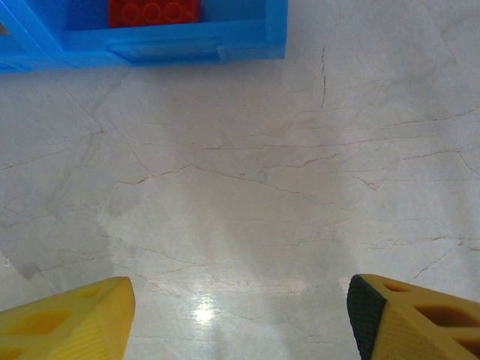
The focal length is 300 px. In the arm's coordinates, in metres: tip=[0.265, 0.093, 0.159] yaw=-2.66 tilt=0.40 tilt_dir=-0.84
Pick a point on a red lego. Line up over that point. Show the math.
Red lego: pixel (125, 13)
Going straight down, the gripper lands at: (259, 211)
Offset right in the image ≈ -0.094 m
Offset up in the image ≈ 0.148 m
Image right, in the arm's axes = (cos(yaw), sin(yaw)) = (cos(-2.66), sin(-2.66)) = (-0.886, -0.463)
Image up, in the arm's axes = (-sin(yaw), cos(yaw)) = (0.463, -0.886)
Move = offset right × image right + offset up × image up = -0.094 × (-0.886, -0.463) + 0.148 × (0.463, -0.886) = (0.152, -0.088) m
Goal = tip + move = (0.265, 0.093) + (0.152, -0.088) = (0.417, 0.005) m
Length of the move = √(0.152² + (-0.088)²) = 0.176 m
Lined up before the move (within 0.02 m)? 0.176 ≥ 0.02, so no
